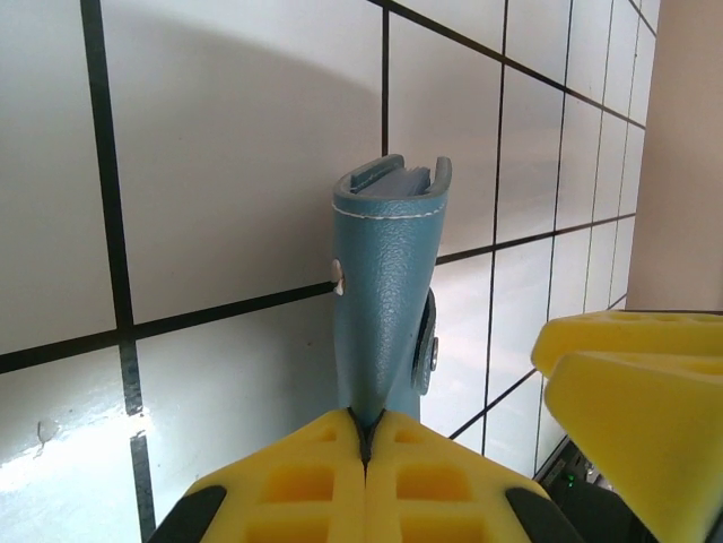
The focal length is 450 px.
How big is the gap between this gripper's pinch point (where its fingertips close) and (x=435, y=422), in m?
0.145

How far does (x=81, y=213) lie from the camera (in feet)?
0.318

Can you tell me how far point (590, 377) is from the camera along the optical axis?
0.101m

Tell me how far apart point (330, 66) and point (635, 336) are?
0.415 feet

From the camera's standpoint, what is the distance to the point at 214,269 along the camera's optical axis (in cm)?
12.3

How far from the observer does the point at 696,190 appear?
21.39 inches

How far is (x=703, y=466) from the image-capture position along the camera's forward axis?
0.081m

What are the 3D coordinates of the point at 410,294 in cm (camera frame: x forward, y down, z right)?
(8.0, 0.4, 0.9)

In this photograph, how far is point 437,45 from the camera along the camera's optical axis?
0.188 meters

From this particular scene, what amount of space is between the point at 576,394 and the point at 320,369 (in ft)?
0.281

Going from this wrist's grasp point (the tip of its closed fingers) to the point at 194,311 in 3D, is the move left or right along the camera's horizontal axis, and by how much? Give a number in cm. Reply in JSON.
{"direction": "left", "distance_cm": 4.6}

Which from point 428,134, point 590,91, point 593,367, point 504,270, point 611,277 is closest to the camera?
point 593,367

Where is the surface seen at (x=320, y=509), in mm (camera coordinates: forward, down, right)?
(59, 31, -5)

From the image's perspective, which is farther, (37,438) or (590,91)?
(590,91)

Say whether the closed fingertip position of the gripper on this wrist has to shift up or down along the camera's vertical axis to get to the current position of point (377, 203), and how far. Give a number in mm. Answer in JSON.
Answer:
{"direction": "up", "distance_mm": 46}

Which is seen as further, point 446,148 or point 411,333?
point 446,148

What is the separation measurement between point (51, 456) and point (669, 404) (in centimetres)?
13.1

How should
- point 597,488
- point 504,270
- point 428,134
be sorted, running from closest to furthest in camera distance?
1. point 428,134
2. point 504,270
3. point 597,488

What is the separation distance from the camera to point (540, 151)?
0.939 ft

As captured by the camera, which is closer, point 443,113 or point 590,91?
point 443,113

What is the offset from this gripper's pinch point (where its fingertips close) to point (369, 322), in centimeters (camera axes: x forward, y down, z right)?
(-1.6, -2.6, 0.0)

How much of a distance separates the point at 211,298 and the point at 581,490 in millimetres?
382

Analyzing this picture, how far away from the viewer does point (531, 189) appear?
283 mm

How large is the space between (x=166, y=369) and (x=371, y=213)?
0.251 ft

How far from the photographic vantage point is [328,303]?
15.8 centimetres

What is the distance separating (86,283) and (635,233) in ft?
2.137

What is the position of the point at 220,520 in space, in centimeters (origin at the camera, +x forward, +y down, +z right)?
(5.6, 3.1, -1.8)
